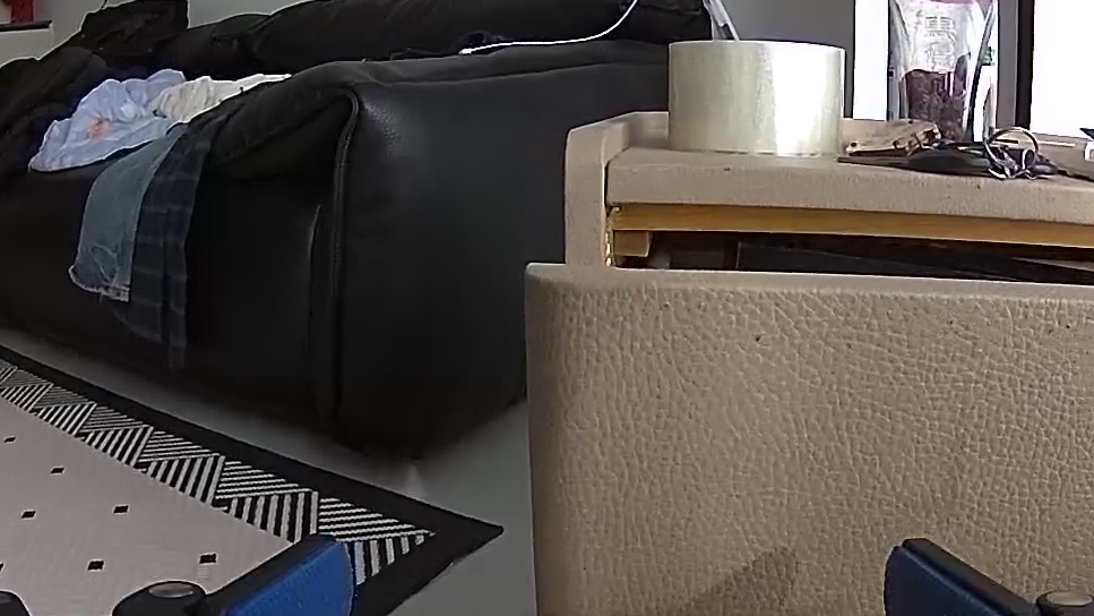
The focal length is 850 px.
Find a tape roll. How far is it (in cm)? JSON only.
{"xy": [757, 96], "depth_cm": 38.9}
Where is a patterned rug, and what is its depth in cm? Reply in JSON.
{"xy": [7, 486], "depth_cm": 95.2}
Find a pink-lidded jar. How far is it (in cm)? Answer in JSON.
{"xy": [944, 32], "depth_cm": 38.1}
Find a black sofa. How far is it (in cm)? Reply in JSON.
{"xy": [233, 213], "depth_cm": 103.3}
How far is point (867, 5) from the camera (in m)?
1.208
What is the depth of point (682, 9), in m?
1.653
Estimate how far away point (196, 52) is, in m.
2.208
